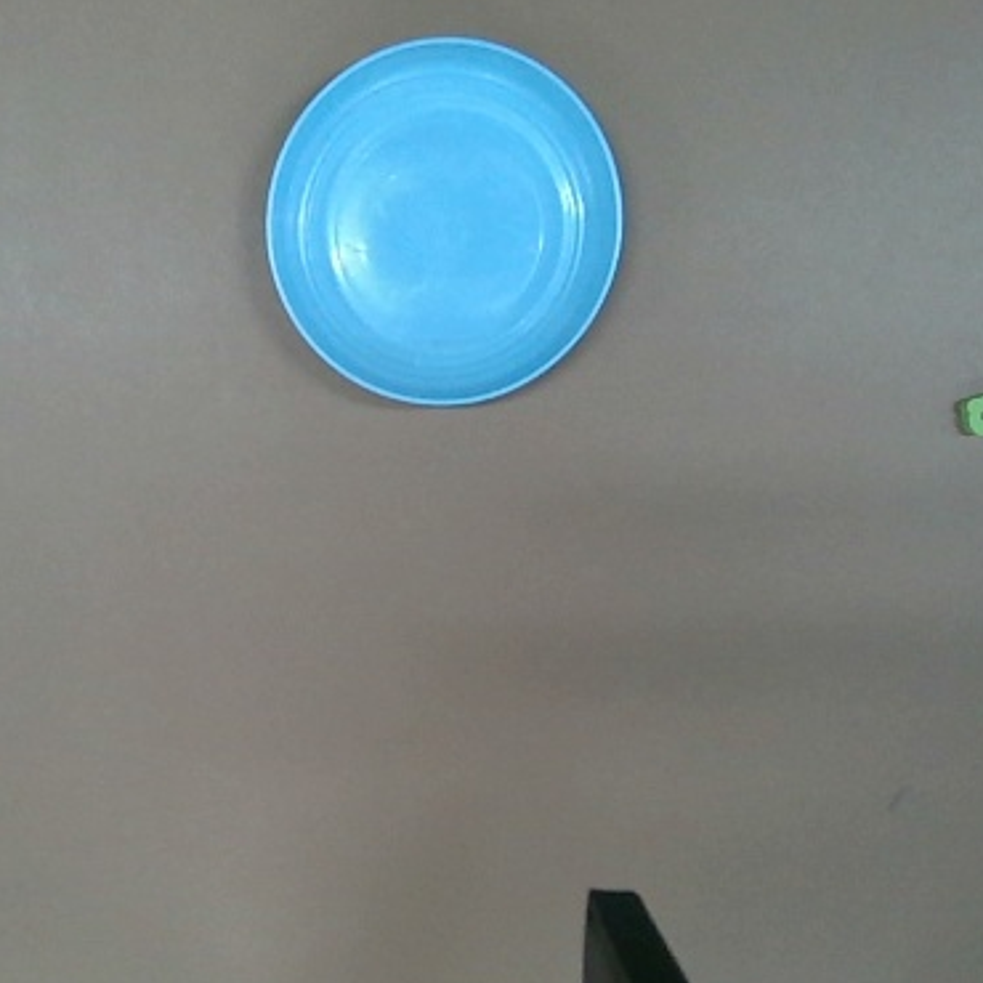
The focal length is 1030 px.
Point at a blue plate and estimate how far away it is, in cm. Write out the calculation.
Location: (445, 213)
Edge pixels: (445, 38), (445, 405)
Apparent span = 405 - 38 = 367 px
Real span ~ 20.0 cm
Depth = focal length * real span / apparent span = 1030 * 20.0 / 367 = 56.1 cm
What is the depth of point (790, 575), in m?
0.64
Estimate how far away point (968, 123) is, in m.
0.59
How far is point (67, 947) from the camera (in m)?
0.69
